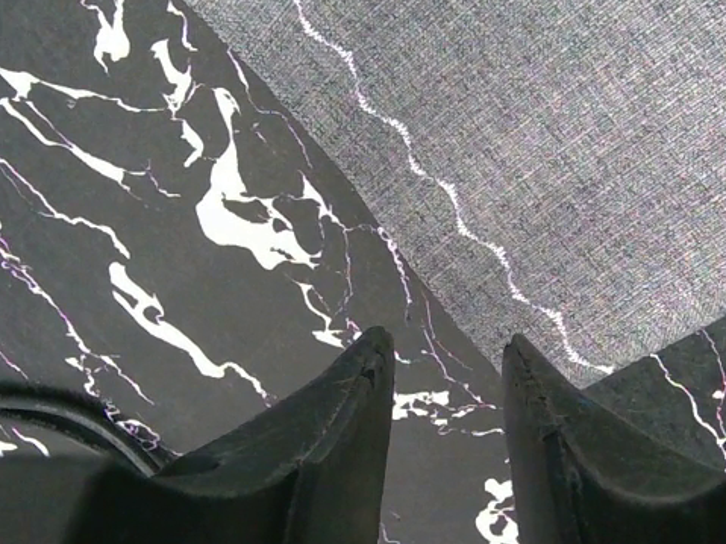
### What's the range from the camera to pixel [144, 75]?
0.191 m

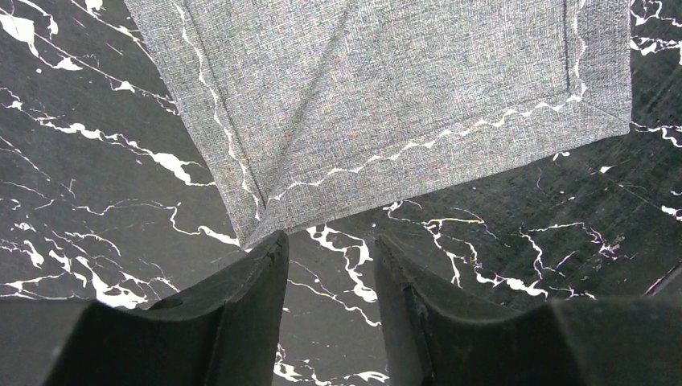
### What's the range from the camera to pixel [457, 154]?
0.204 m

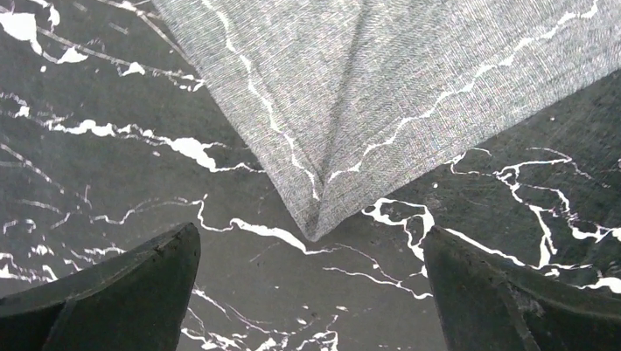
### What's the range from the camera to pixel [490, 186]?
0.212 m

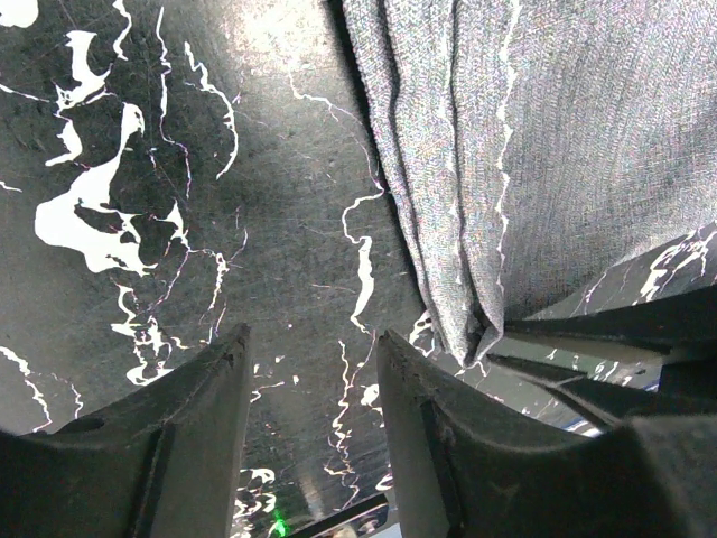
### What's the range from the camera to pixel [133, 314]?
0.166 m

